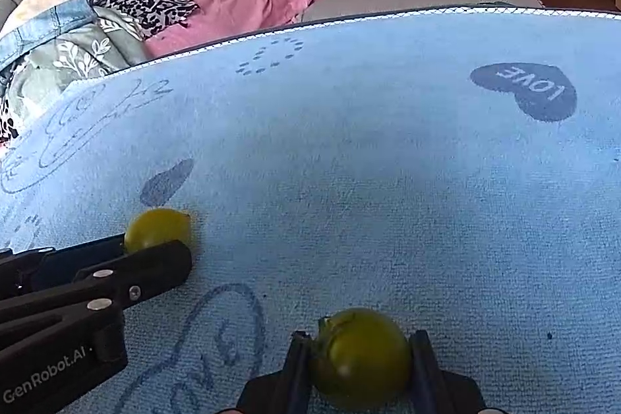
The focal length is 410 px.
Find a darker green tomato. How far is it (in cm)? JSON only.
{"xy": [362, 369], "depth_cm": 10.5}
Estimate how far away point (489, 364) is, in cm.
12.0
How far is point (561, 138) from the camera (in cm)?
17.9
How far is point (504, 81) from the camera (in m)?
0.223
